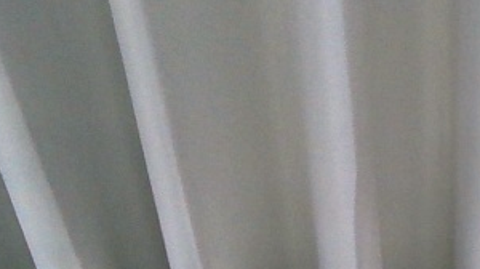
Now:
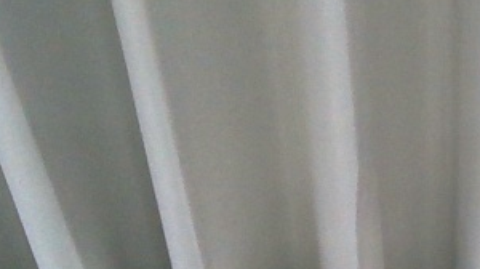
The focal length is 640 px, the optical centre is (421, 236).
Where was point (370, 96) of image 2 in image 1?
[368, 97]
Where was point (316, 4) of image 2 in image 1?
[313, 4]
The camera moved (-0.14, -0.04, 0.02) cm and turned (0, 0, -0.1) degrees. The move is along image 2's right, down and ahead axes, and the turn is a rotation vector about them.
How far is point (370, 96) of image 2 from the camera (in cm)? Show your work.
Same point in image 1: (368, 97)
Lens distortion: small
Corrected for the turn = (368, 97) rotated by (0, 0, 0.1) degrees = (368, 97)
Disparity in x = 368 - 370 = -2 px, too small to triangulate
Depth by eye: about 56.2 cm
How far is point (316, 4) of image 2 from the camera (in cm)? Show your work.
Same point in image 1: (313, 4)
Lens distortion: small
Corrected for the turn = (313, 4) rotated by (0, 0, 0.1) degrees = (313, 4)
Disparity in x = 313 - 316 = -3 px, too small to triangulate
Depth by eye: about 52.2 cm
